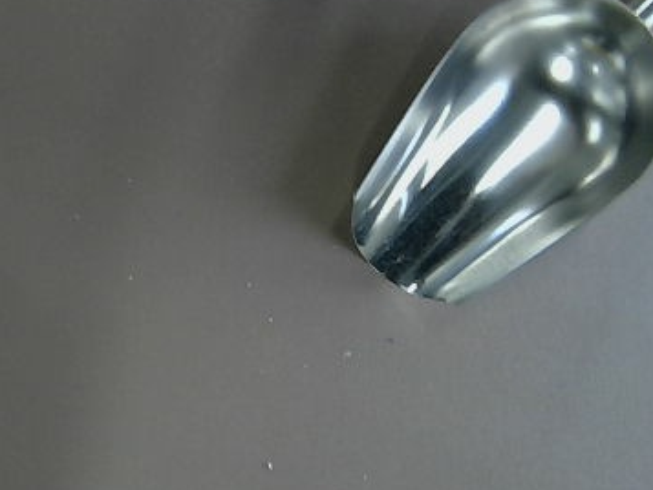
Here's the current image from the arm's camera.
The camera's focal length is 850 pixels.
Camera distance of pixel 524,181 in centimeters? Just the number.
38.0
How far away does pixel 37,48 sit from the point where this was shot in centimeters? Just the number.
36.9
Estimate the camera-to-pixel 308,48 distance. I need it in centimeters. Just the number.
39.1
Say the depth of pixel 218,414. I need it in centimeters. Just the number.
38.5
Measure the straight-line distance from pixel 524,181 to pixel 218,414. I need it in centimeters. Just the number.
17.1
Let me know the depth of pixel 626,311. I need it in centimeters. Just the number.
41.9
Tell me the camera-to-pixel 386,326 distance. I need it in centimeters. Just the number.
39.9
